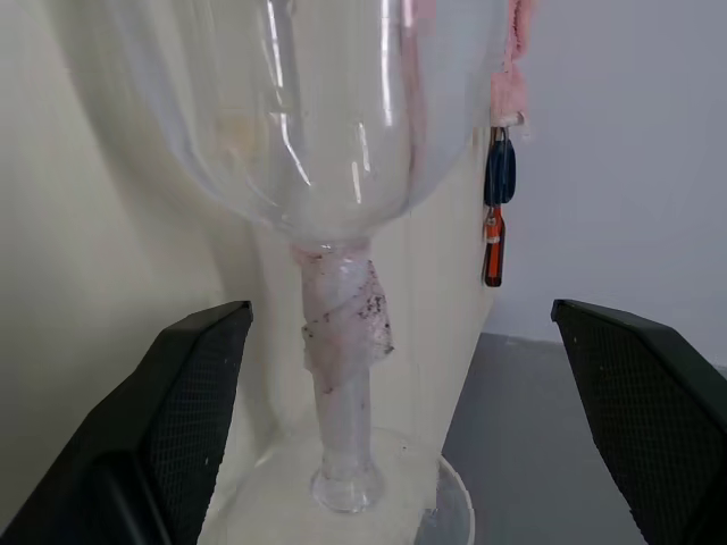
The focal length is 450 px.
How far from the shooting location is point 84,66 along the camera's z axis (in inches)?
2.99

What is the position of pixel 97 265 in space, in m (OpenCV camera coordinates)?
(-0.048, -0.001, 0.081)

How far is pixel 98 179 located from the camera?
0.262 ft

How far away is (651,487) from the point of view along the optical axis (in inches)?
2.72

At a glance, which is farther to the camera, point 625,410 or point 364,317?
point 364,317

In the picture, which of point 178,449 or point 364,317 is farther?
point 364,317

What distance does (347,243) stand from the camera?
0.094 meters

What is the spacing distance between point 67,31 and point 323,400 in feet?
0.285

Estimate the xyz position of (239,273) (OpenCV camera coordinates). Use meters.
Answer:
(-0.031, 0.000, 0.119)

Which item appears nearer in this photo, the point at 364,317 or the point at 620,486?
the point at 620,486

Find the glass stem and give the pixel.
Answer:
(340, 340)

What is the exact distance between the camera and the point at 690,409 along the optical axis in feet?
0.204

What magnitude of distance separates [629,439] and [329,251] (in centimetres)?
6.4

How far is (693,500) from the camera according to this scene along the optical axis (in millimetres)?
61

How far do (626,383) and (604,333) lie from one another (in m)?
0.010

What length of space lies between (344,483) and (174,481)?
0.210ft

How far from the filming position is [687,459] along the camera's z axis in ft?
0.205

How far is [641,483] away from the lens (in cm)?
7.1
